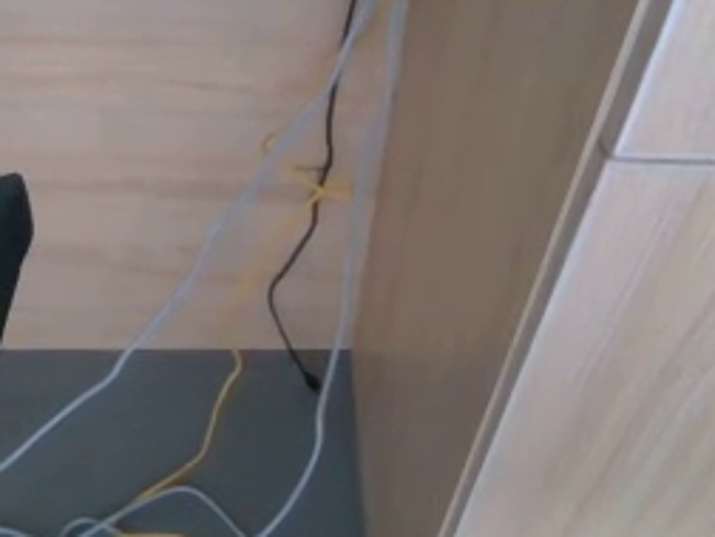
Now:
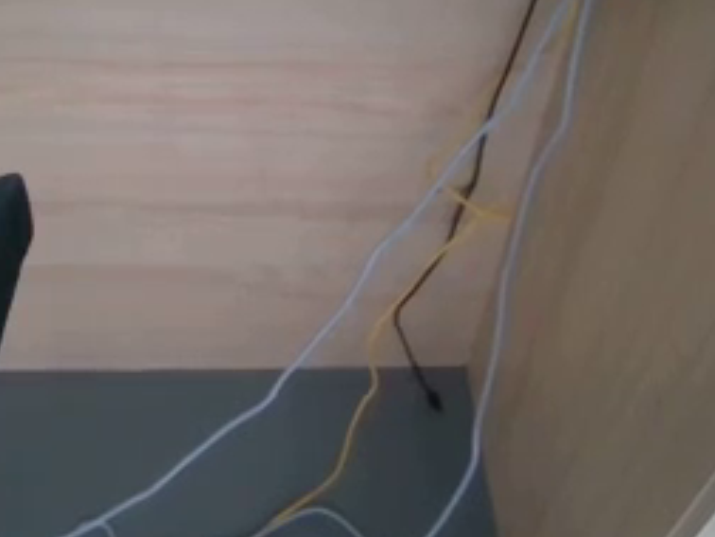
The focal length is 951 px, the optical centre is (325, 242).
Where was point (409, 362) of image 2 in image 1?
[285, 344]
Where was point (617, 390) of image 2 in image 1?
[426, 365]
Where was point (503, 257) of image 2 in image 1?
[366, 236]
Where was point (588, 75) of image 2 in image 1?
[412, 49]
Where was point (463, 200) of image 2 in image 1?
[316, 179]
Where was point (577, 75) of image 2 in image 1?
[406, 50]
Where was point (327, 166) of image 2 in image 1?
[178, 142]
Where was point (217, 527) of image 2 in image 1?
[79, 504]
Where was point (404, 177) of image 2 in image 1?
[257, 154]
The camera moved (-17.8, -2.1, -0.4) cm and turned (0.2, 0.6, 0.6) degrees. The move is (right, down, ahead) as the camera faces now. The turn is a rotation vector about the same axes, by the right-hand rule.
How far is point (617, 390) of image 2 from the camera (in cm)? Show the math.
Match in image 1: (426, 365)
Lens distortion: small
With the camera's turn undone = (426, 365) rotated by (-0.2, -0.6, -0.6) degrees = (417, 367)
Shift in x = 417 - 617 = -200 px
Pixels from centre = 417 - 325 = 92 px
Depth = (focal length * move right - pixels from centre * move ahead) / shift = (951 * (-17.8) - 92 * (-0.4)) / (-200) = (-16927.8 - (-36.8)) / (-200) = -16891 / (-200) = 84.5 cm
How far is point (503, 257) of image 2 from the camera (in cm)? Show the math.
Match in image 1: (366, 236)
Lens distortion: small
With the camera's turn undone = (366, 236) rotated by (-0.2, -0.6, -0.6) degrees = (356, 239)
Shift in x = 356 - 503 = -147 px
Pixels from centre = 356 - 325 = 31 px
Depth = (focal length * move right - pixels from centre * move ahead) / shift = (951 * (-17.8) - 31 * (-0.4)) / (-147) = (-16927.8 - (-12.4)) / (-147) = -16915.4 / (-147) = 115.1 cm
